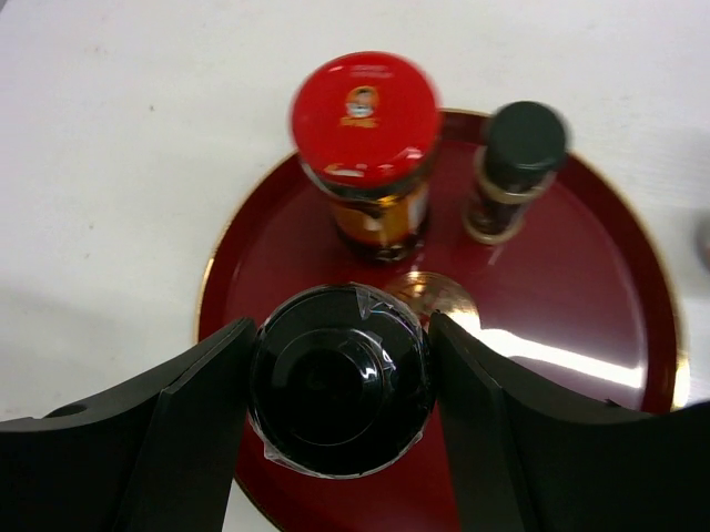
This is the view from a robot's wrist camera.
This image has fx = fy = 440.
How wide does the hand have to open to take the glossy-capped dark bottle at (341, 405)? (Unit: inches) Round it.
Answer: 2 in wide.
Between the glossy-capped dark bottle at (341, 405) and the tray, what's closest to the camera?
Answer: That's the glossy-capped dark bottle.
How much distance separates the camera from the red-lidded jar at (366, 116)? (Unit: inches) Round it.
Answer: Roughly 7 in.
